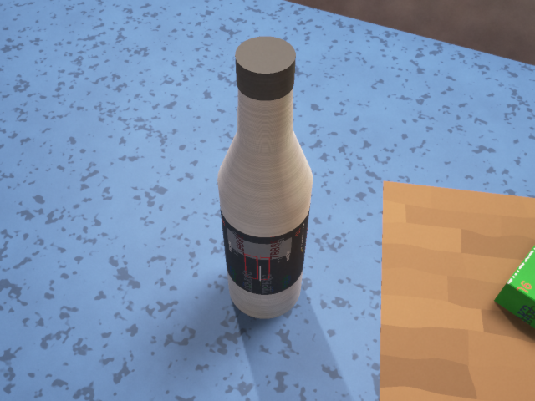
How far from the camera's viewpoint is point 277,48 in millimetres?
267

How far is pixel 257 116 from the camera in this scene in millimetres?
277

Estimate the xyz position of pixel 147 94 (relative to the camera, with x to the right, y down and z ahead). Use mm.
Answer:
(-133, -117, 593)

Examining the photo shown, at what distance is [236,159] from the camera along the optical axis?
30.8 centimetres

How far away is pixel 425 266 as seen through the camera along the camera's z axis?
1.499 feet

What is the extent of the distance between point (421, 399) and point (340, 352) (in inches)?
2.61

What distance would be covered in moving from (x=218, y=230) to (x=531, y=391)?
0.909 ft

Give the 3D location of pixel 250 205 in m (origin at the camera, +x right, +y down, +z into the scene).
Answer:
(-0.010, 0.003, 0.316)

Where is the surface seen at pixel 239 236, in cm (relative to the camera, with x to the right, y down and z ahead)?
(-1.8, 2.3, 34.4)

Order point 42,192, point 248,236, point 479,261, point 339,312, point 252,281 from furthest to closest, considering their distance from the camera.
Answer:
point 42,192, point 479,261, point 339,312, point 252,281, point 248,236

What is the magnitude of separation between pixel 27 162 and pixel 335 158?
30.6 centimetres

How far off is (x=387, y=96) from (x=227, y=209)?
329 mm

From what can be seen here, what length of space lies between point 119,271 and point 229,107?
0.22m

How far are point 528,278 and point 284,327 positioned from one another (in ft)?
0.63

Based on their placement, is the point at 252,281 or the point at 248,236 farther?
the point at 252,281

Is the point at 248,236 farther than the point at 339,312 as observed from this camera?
No

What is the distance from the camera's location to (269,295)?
0.40 m

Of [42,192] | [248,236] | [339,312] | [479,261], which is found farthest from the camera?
[42,192]

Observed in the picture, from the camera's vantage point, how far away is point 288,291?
405 millimetres

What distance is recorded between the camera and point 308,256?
46.3 cm

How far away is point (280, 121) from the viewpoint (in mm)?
282

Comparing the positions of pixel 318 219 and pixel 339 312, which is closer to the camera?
pixel 339 312

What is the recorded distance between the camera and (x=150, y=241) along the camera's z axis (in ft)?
1.55
